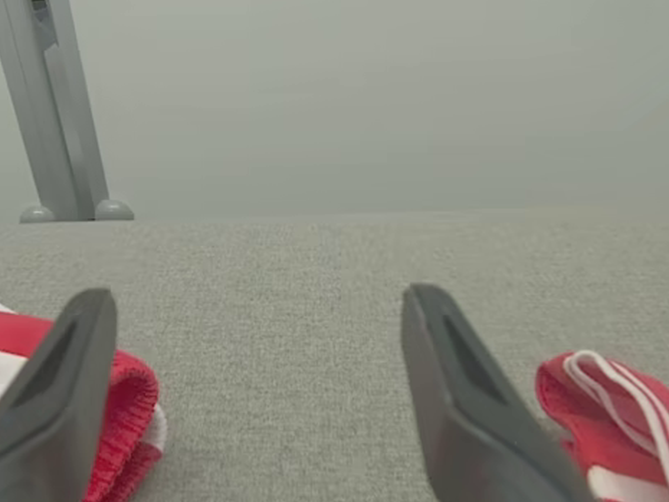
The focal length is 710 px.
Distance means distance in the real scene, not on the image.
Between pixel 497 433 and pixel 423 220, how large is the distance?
0.313 meters

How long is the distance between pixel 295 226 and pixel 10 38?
0.396 meters

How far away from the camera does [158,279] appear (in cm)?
33.1

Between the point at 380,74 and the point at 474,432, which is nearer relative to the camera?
the point at 474,432

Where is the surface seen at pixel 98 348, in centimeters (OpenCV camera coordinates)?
(-3.2, 1.3, 9.3)

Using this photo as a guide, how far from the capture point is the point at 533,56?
2.041 ft

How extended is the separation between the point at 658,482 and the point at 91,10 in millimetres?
576

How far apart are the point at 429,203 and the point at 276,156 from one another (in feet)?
0.500

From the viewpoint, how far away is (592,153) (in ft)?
2.181

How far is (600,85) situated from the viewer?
2.079 feet

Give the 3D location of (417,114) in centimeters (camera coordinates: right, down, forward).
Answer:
(7.1, -12.3, 64.7)

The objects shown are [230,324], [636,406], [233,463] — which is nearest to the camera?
[636,406]

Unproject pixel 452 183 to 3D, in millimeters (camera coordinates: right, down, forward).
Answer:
(106, -63, 680)

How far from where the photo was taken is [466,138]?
0.658 meters

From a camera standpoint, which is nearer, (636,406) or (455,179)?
(636,406)

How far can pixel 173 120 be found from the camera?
0.652m

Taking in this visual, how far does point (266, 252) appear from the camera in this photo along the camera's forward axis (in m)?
0.356

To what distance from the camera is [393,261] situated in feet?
1.137

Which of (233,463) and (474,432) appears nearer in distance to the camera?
(474,432)

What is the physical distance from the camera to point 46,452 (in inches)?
3.00

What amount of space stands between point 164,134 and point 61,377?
1.980 ft

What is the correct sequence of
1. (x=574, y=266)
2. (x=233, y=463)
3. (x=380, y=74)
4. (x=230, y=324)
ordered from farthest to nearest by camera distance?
(x=380, y=74)
(x=574, y=266)
(x=230, y=324)
(x=233, y=463)

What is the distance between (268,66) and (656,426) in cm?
50.4
